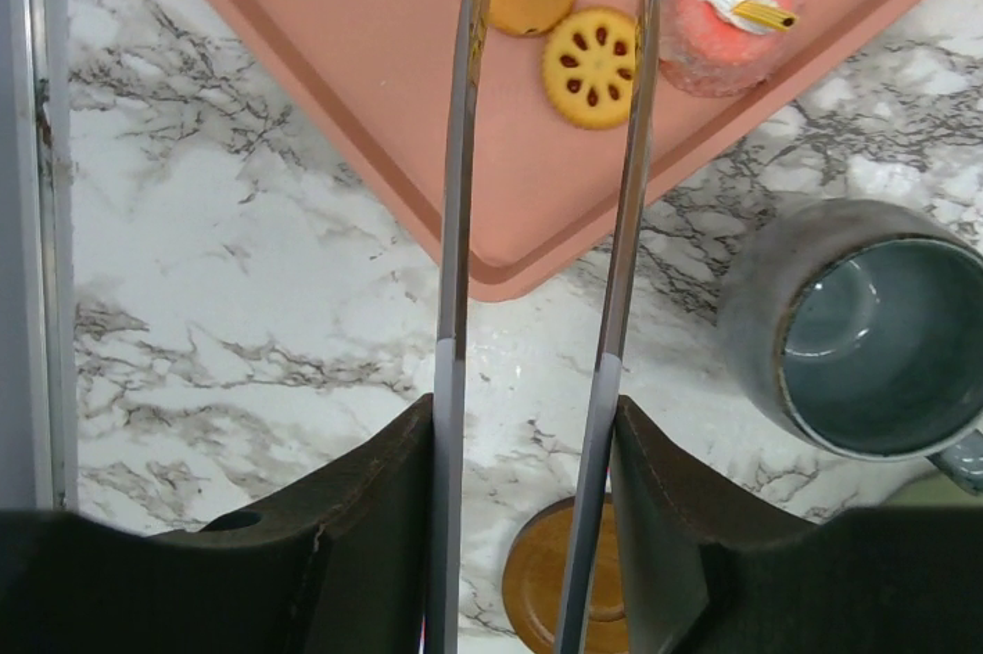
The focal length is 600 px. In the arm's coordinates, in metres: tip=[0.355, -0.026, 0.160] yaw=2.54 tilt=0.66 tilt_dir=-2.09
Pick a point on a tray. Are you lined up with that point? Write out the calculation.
Tray: pixel (352, 46)
Where the gripper would land if it went straight down: (557, 306)
Offset right in the picture ≈ -0.084 m
Offset up in the picture ≈ 0.114 m
Picture right, in the arm's axes = (cos(yaw), sin(yaw)) = (cos(2.54), sin(2.54)) = (-0.824, 0.566)
Picture up, in the arm's axes = (-sin(yaw), cos(yaw)) = (-0.566, -0.824)
Move = offset right · picture right + offset up · picture up = -0.084 · (-0.824, 0.566) + 0.114 · (-0.566, -0.824) = (0.005, -0.141) m
Goal = tip + move = (0.355, -0.026) + (0.005, -0.141) = (0.360, -0.167) m
Distance to move = √(0.005² + (-0.141)²) = 0.141 m
Lined up (within 0.02 m)? 0.141 ≥ 0.02, so no
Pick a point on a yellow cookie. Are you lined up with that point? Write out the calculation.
Yellow cookie: pixel (588, 56)
Where the gripper would land if it went straight down: (557, 306)
Offset right in the picture ≈ 0.015 m
Offset up in the picture ≈ 0.106 m
Picture right, in the arm's axes = (cos(yaw), sin(yaw)) = (cos(2.54), sin(2.54)) = (-0.824, 0.566)
Picture up, in the arm's axes = (-sin(yaw), cos(yaw)) = (-0.566, -0.824)
Move = offset right · picture right + offset up · picture up = 0.015 · (-0.824, 0.566) + 0.106 · (-0.566, -0.824) = (-0.072, -0.079) m
Goal = tip + move = (0.355, -0.026) + (-0.072, -0.079) = (0.283, -0.105) m
Distance to move = √((-0.072)² + (-0.079)²) = 0.107 m
Lined up (within 0.02 m)? 0.107 ≥ 0.02, so no
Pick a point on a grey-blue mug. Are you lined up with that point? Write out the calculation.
Grey-blue mug: pixel (871, 322)
Where the gripper would land if it went straight down: (557, 306)
Offset right in the picture ≈ 0.144 m
Offset up in the picture ≈ -0.004 m
Picture right, in the arm's axes = (cos(yaw), sin(yaw)) = (cos(2.54), sin(2.54)) = (-0.824, 0.566)
Picture up, in the arm's axes = (-sin(yaw), cos(yaw)) = (-0.566, -0.824)
Move = offset right · picture right + offset up · picture up = 0.144 · (-0.824, 0.566) + (-0.004) · (-0.566, -0.824) = (-0.116, 0.085) m
Goal = tip + move = (0.355, -0.026) + (-0.116, 0.085) = (0.239, 0.059) m
Distance to move = √((-0.116)² + 0.085²) = 0.144 m
Lined up (within 0.02 m)? 0.144 ≥ 0.02, so no
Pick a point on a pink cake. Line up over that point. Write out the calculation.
Pink cake: pixel (720, 58)
Where the gripper would land if it went straight down: (557, 306)
Offset right in the picture ≈ 0.062 m
Offset up in the picture ≈ 0.100 m
Picture right, in the arm's axes = (cos(yaw), sin(yaw)) = (cos(2.54), sin(2.54)) = (-0.824, 0.566)
Picture up, in the arm's axes = (-sin(yaw), cos(yaw)) = (-0.566, -0.824)
Move = offset right · picture right + offset up · picture up = 0.062 · (-0.824, 0.566) + 0.100 · (-0.566, -0.824) = (-0.108, -0.047) m
Goal = tip + move = (0.355, -0.026) + (-0.108, -0.047) = (0.247, -0.073) m
Distance to move = √((-0.108)² + (-0.047)²) = 0.118 m
Lined up to begin with (within 0.02 m)? 0.118 ≥ 0.02, so no
